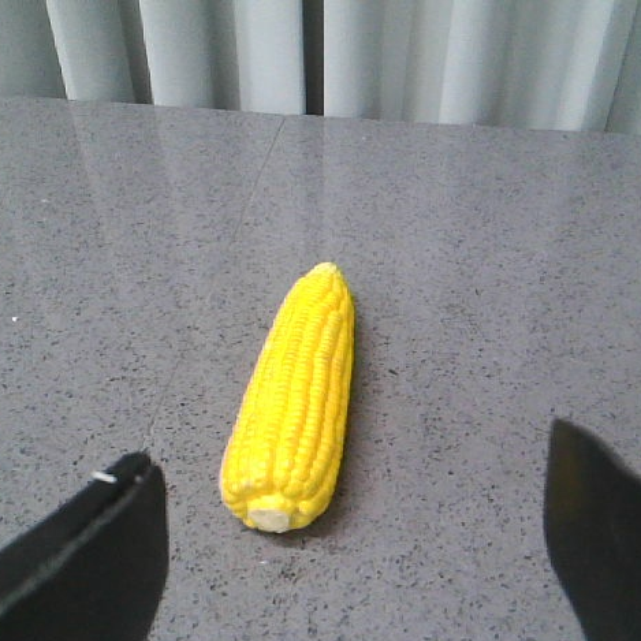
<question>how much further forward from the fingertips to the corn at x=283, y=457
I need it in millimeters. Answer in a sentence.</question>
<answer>For the fingertips to be even with the corn at x=283, y=457, the arm must advance 142 mm.</answer>
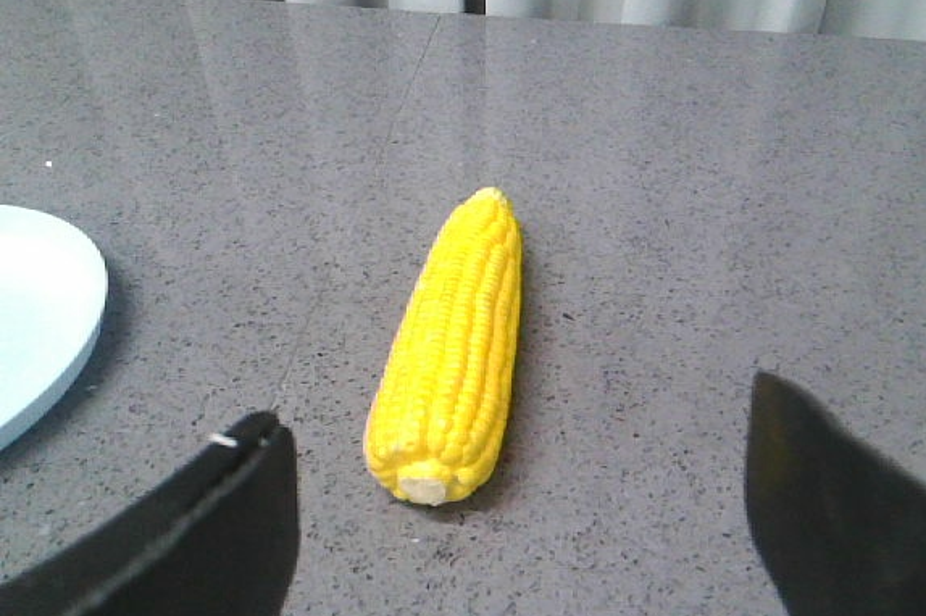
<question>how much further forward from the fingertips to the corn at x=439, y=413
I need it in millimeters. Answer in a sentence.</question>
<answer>For the fingertips to be even with the corn at x=439, y=413, the arm must advance 146 mm.</answer>
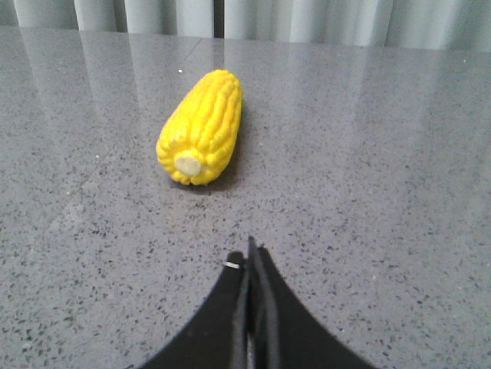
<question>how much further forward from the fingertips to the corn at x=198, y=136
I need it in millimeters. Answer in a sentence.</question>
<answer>For the fingertips to be even with the corn at x=198, y=136, the arm must advance 136 mm.</answer>
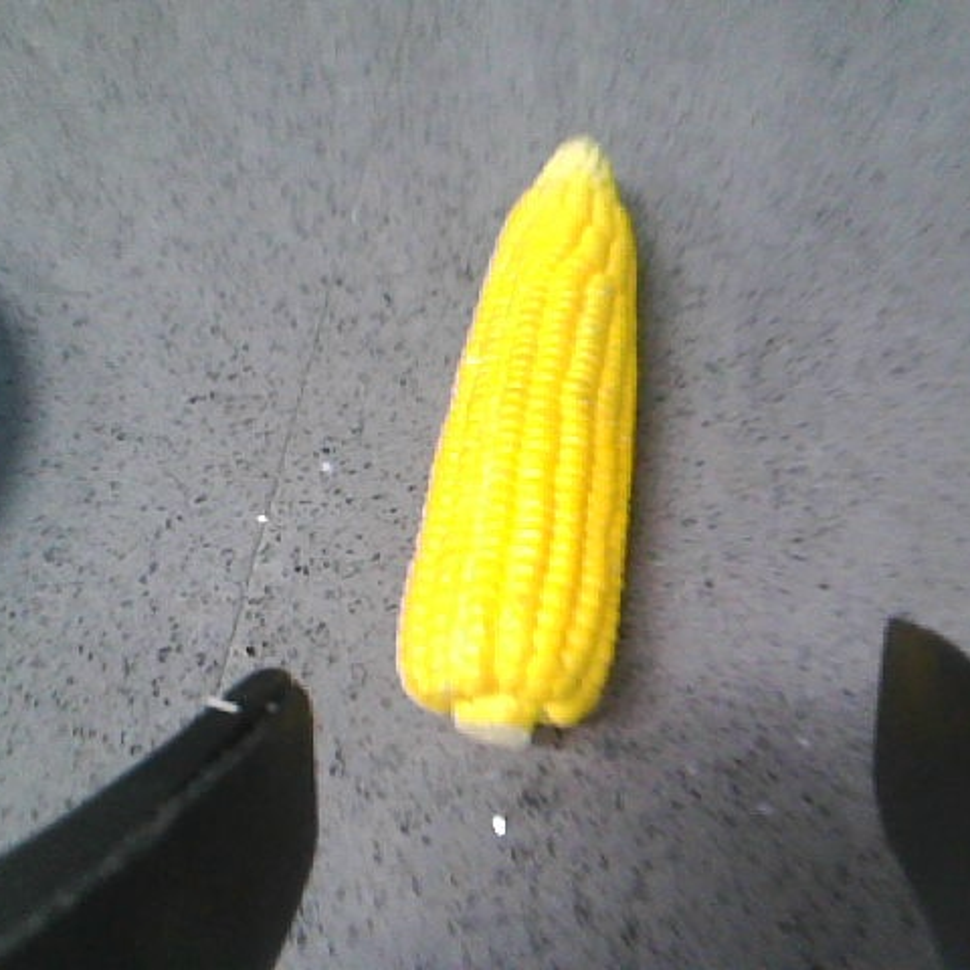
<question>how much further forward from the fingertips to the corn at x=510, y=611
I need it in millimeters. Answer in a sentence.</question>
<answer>For the fingertips to be even with the corn at x=510, y=611, the arm must advance 94 mm.</answer>
